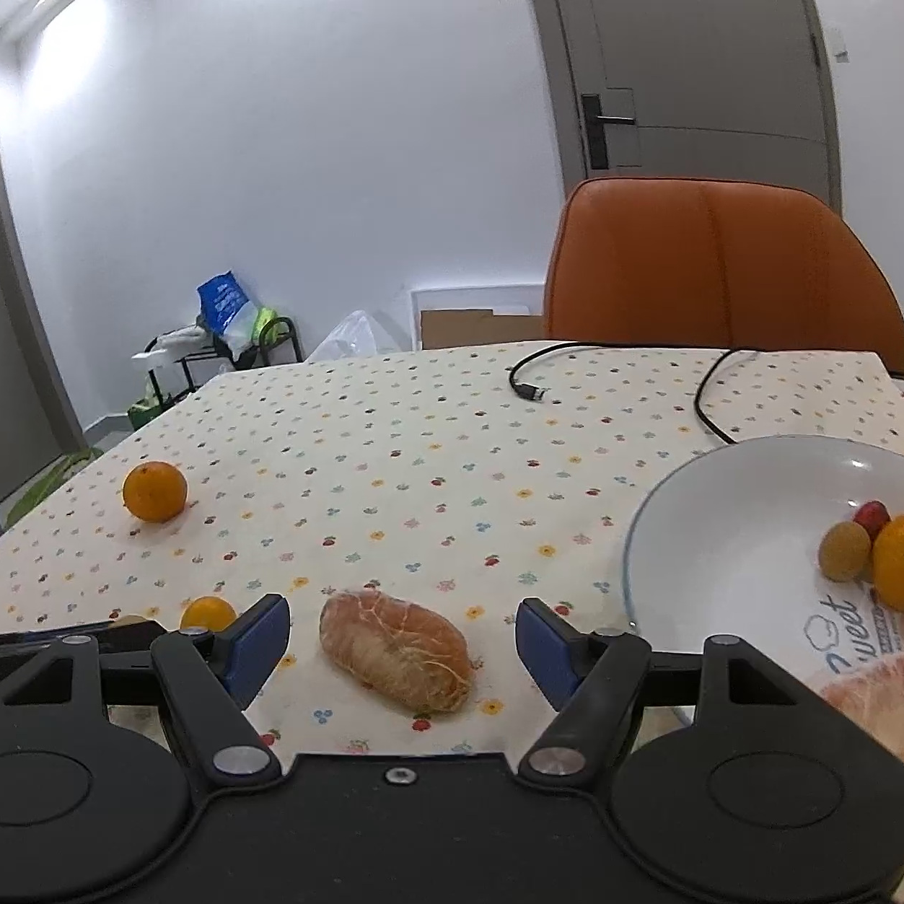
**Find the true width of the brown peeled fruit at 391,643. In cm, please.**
3.5

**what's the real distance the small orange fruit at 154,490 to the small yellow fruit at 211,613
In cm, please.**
13.0

